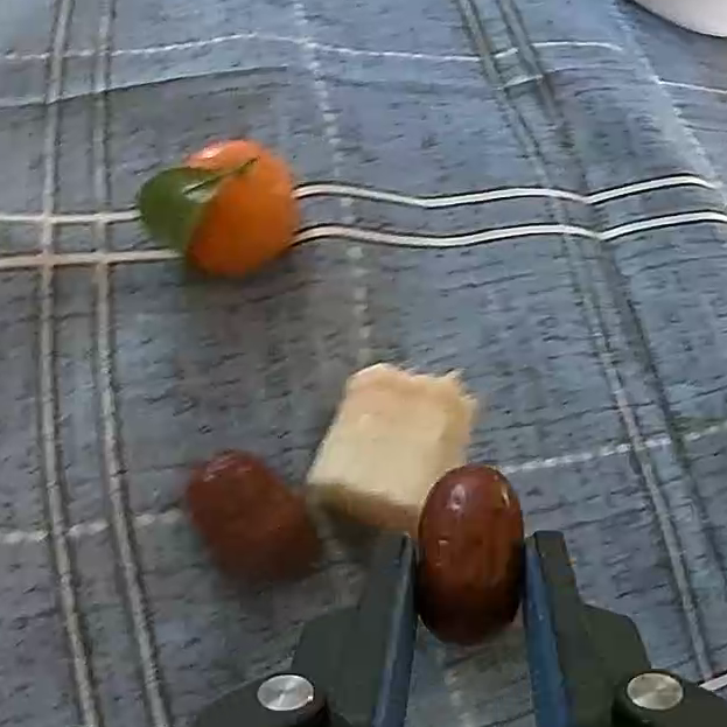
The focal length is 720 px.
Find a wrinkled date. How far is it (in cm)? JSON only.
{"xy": [252, 516], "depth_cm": 14.4}
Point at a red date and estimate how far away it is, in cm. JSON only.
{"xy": [467, 570], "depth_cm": 11.4}
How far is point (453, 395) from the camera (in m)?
0.156
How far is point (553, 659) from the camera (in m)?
0.088
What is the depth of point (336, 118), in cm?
21.5
